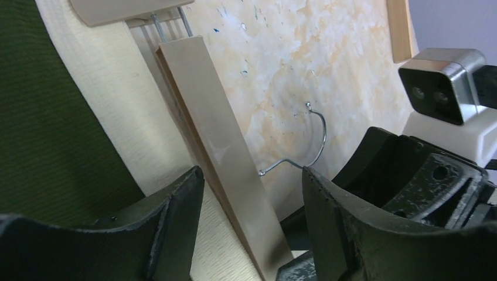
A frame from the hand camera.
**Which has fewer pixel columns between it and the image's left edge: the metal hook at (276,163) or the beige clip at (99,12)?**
The beige clip.

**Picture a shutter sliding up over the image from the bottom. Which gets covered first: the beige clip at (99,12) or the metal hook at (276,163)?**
The metal hook.

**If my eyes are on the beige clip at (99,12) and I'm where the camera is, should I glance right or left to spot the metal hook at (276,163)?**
Right.

